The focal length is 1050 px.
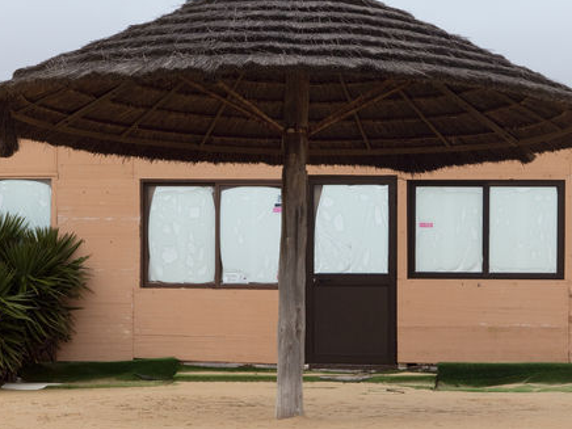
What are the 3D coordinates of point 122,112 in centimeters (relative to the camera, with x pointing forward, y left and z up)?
(830, 124, 78)

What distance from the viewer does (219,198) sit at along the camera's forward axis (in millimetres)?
11004

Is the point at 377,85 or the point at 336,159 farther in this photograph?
the point at 336,159

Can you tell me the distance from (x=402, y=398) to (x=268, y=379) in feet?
5.72

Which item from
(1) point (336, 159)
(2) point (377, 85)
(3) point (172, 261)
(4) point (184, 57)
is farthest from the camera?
(3) point (172, 261)

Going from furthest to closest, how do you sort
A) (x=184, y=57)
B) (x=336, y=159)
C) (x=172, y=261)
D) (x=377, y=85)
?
1. (x=172, y=261)
2. (x=336, y=159)
3. (x=377, y=85)
4. (x=184, y=57)

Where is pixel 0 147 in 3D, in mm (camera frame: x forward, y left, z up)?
(7459, 1935, 452)

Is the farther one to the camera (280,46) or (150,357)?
(150,357)

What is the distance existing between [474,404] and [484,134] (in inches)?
87.9

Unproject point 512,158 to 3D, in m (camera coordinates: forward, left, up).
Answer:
(8.57, -1.87, 0.47)

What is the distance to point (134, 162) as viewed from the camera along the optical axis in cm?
1107

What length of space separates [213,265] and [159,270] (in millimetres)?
557

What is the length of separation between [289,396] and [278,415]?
0.15 meters

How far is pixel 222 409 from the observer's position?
8.11 metres

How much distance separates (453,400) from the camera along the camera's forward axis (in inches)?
348

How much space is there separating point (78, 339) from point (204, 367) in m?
1.33

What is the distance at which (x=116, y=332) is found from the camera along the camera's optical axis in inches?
428

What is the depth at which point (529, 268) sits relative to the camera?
1018 centimetres

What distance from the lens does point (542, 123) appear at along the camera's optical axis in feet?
25.4

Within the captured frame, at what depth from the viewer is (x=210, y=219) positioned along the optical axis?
10974mm

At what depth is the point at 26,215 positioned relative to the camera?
11226 millimetres

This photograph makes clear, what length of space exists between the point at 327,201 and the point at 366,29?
13.9 feet

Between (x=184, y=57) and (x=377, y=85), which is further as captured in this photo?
(x=377, y=85)
